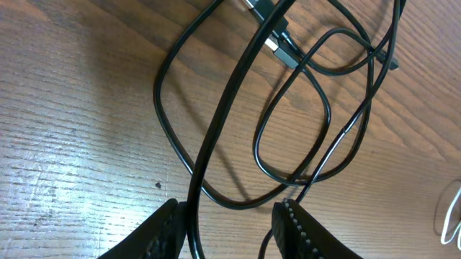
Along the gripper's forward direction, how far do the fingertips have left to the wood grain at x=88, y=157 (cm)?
around 4.6 cm
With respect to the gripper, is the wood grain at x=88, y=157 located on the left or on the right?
left
